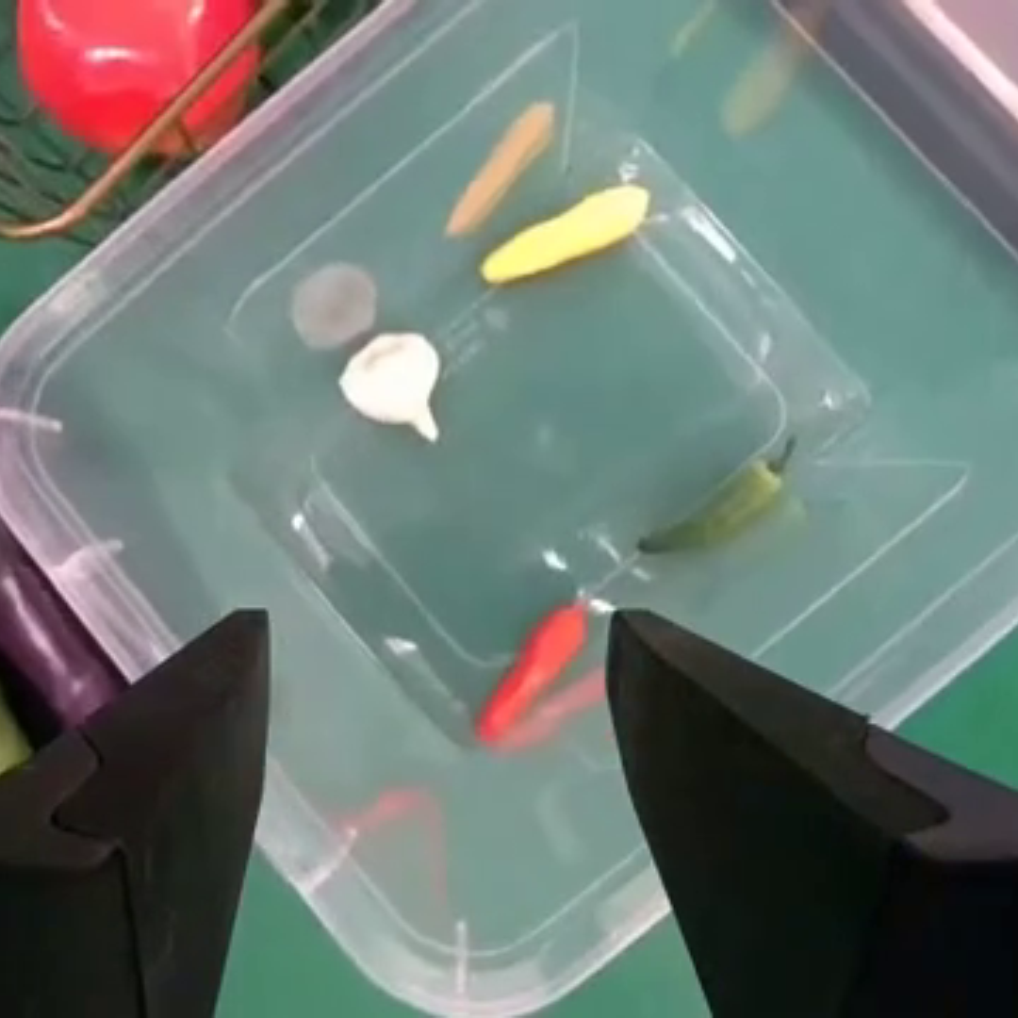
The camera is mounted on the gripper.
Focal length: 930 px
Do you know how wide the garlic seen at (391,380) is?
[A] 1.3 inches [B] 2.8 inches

[A]

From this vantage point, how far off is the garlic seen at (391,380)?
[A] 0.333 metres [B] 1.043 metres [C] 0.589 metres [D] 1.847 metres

[A]

